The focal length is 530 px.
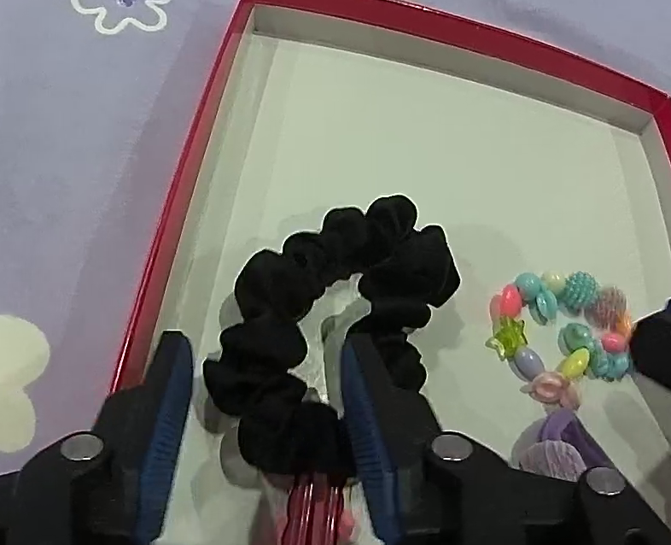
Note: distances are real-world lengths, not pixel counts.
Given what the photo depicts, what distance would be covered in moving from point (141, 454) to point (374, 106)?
162mm

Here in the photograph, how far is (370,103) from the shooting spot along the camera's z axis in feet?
0.659

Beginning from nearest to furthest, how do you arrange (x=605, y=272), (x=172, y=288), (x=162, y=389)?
(x=162, y=389)
(x=172, y=288)
(x=605, y=272)

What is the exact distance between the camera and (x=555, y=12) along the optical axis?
252 millimetres

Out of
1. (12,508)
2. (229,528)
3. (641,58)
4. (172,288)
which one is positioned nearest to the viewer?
(12,508)

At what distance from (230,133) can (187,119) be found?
1.7 cm

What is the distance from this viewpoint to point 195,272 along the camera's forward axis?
15.5cm

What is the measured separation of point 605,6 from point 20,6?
0.315 meters

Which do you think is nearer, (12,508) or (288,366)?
(12,508)

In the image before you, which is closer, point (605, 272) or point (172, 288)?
point (172, 288)

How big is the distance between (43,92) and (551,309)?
0.644 feet

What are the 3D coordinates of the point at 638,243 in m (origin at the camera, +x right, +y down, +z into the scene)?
(0.134, -0.009, 0.204)

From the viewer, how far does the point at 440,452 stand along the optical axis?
80 mm

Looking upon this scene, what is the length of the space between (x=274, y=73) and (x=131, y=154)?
6.9 centimetres

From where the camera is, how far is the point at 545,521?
2.70 inches

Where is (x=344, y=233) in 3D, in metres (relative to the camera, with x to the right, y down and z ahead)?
(0.003, -0.011, 0.155)

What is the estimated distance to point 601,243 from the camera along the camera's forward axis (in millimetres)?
199

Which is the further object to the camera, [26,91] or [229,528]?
[26,91]

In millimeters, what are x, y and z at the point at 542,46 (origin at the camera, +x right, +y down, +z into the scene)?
(95, -96, 206)

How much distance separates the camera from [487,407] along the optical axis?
16.0cm

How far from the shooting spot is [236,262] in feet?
0.526

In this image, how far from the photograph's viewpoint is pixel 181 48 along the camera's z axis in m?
0.183

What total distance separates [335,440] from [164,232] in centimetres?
7.0
